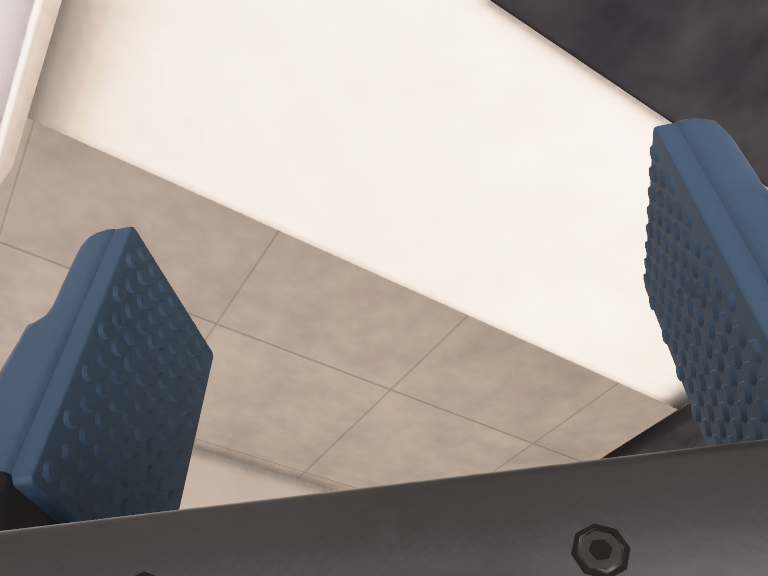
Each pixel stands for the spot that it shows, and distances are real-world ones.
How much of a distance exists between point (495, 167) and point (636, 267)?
0.149m

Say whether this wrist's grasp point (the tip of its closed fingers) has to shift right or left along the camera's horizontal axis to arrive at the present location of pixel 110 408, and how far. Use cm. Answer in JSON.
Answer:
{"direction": "left", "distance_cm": 4.6}

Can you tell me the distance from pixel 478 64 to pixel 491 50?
11mm

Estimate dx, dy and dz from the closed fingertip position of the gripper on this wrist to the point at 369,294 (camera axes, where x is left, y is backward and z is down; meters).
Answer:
(0.037, -1.461, 0.021)

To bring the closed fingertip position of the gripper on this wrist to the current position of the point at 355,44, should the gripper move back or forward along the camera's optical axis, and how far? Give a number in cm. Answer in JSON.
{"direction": "forward", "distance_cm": 26.4}

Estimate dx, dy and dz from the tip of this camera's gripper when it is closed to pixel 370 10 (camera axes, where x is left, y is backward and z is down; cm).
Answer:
(1.1, -25.0, -14.8)

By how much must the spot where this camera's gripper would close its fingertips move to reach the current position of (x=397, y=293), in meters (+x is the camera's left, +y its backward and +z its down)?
(-0.028, -1.459, 0.019)

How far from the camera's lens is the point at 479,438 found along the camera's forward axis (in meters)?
2.019

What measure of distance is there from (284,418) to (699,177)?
191.1cm

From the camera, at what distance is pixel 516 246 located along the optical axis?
1.657 feet

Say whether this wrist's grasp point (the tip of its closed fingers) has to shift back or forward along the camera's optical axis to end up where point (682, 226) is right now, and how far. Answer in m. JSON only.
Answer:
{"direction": "back", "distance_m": 0.027}

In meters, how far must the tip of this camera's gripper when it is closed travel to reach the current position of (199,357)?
0.047

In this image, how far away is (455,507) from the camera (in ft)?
0.213

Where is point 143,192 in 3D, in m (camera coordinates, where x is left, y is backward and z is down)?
(0.484, -1.384, -0.192)

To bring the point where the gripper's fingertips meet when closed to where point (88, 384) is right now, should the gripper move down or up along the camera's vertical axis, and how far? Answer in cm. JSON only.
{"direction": "down", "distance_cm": 2.1}

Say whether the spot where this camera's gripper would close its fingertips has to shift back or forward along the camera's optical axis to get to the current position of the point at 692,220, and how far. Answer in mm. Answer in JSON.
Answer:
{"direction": "back", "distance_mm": 33}

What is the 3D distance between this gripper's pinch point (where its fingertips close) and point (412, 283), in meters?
0.401

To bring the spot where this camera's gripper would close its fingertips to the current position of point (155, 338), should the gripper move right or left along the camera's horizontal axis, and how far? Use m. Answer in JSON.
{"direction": "left", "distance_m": 0.045}

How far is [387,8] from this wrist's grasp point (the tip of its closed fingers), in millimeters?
291

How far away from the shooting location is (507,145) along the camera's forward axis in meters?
0.444
